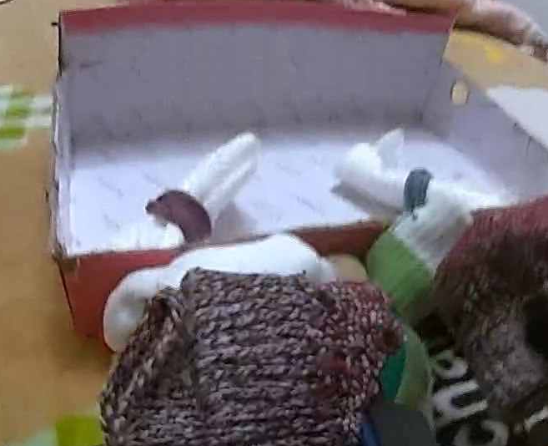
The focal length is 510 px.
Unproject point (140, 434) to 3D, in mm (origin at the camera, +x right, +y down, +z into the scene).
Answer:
(-23, 37, 82)

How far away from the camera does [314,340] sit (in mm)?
97

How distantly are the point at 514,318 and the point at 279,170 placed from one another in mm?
201

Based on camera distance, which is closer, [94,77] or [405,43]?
[94,77]

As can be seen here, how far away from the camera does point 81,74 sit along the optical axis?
0.949 feet

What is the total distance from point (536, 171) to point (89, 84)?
0.29 m

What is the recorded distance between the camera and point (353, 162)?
29.6 cm

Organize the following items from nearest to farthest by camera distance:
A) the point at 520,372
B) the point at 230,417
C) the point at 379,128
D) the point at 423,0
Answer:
the point at 230,417, the point at 520,372, the point at 379,128, the point at 423,0

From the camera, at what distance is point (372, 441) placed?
87mm

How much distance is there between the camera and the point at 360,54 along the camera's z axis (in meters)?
0.34

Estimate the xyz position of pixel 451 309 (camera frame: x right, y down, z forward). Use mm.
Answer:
(56, 27, 152)

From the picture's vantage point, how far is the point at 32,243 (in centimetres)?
24.2

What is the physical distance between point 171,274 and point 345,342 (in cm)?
8.6

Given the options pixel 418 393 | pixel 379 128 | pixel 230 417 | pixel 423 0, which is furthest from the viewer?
pixel 423 0

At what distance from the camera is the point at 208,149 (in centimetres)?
32.6

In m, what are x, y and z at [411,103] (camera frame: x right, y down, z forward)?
(0.110, -0.095, 0.390)

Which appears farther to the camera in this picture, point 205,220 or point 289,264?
point 205,220

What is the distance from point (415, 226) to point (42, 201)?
0.20 meters

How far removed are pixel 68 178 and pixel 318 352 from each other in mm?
229

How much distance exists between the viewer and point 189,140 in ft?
1.08

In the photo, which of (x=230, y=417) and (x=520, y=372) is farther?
(x=520, y=372)

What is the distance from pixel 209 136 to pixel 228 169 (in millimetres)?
98

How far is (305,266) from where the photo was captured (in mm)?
167
